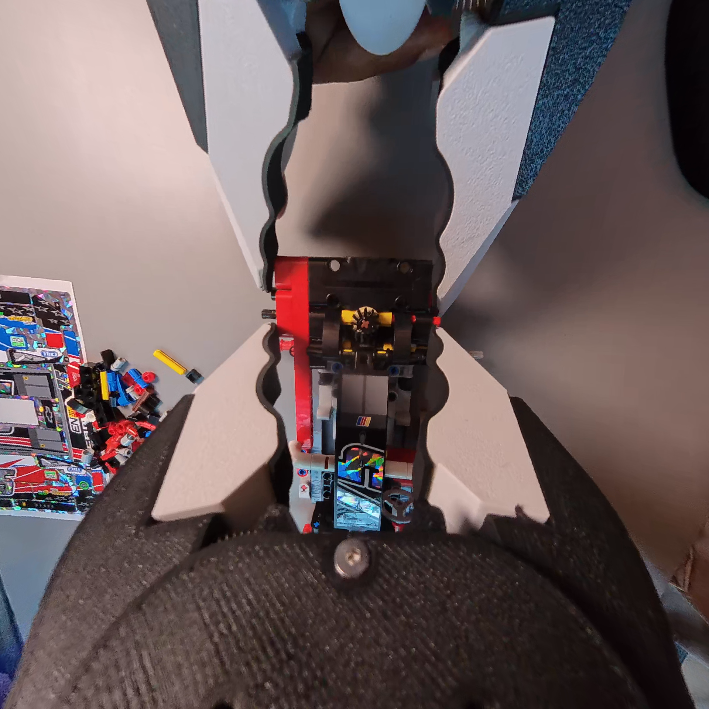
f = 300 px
[request] Pixel x=99, y=363 — depth?
[reply] 20.5 cm.
[request] Find the distance between pixel x=511, y=12 and the camera.
[reply] 6.7 cm.
[request] Say whether pixel x=507, y=565 is located less than 2 cm from the camera that shot this.
[reply] No.
[request] What distance is pixel x=545, y=500 from the camera at?
[reply] 6.3 cm.
[request] Is pixel x=691, y=311 nearer than 40 cm to the camera or not?
[reply] Yes.
[request] what depth is pixel x=271, y=127 at
[reply] 8.9 cm.
[request] What's the distance to pixel x=511, y=290 from the camera position?
[reply] 17.7 cm.
